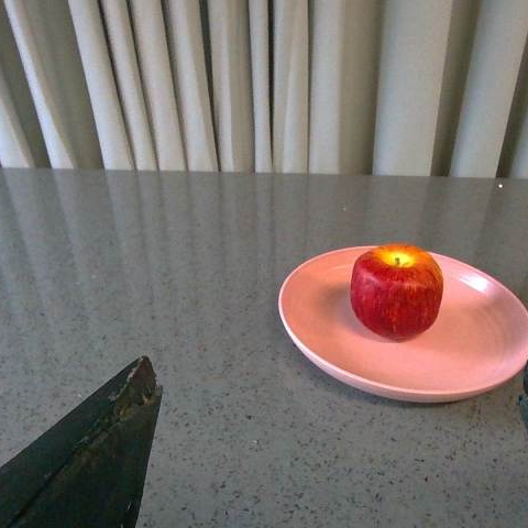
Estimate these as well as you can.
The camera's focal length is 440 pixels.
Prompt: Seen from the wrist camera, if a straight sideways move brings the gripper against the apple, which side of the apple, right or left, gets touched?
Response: left

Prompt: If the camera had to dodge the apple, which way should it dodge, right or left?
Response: left

